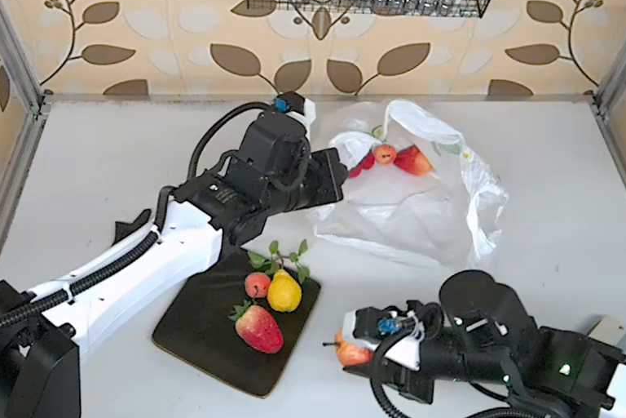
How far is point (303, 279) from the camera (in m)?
0.950
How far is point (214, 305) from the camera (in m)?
0.930
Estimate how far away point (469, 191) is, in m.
0.773
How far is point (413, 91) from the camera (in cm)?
124.7
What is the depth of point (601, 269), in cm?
98.9
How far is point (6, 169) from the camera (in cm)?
118.3
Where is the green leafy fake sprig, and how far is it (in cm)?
(272, 262), 96.3 cm
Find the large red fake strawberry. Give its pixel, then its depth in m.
(259, 330), 0.867 m
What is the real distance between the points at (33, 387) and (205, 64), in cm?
84.6
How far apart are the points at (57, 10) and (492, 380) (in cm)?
95.1
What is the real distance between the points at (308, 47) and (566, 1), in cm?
47.6
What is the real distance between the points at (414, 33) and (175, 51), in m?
0.465
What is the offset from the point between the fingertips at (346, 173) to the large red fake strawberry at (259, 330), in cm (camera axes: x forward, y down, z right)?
4.3, 22.7, -12.0
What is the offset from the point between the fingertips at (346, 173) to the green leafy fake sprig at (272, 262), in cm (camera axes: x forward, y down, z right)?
13.9, 14.6, -10.3
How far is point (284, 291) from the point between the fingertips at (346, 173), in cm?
21.3
